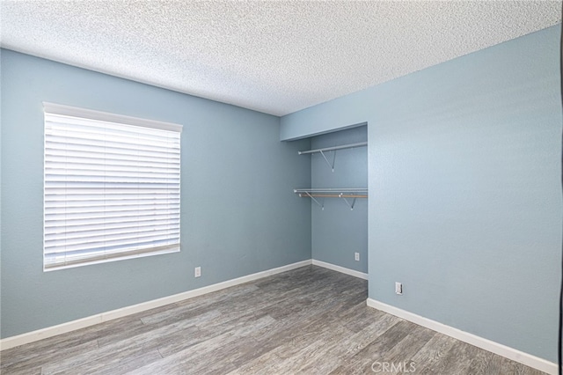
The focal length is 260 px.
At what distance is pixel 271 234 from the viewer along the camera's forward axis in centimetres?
405

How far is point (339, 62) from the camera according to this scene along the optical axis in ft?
7.81

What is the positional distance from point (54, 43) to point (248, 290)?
313cm

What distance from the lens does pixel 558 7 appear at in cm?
164

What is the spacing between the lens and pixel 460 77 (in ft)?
7.52

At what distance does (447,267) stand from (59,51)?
3838 millimetres

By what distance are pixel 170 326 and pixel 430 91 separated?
11.0 ft

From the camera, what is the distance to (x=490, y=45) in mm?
2100

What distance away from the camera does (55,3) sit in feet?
5.34

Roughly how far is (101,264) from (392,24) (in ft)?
10.7

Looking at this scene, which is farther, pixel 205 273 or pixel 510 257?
pixel 205 273

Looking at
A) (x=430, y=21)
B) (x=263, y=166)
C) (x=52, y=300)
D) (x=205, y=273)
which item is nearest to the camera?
(x=430, y=21)

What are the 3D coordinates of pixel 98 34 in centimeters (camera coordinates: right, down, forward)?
(-135, -113, 194)

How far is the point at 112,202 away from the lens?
266 cm

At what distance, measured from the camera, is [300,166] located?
4492 mm

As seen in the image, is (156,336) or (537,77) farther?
(156,336)

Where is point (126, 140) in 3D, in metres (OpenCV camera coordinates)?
(-1.63, -0.49, 2.75)

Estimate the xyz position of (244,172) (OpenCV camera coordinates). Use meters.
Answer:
(-0.52, -0.22, 3.74)

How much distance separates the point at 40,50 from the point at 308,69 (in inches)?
90.0

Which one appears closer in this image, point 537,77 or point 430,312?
point 537,77

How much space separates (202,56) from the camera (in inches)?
89.7

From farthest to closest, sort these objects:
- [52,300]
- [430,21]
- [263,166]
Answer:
1. [263,166]
2. [52,300]
3. [430,21]

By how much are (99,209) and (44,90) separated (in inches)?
45.3
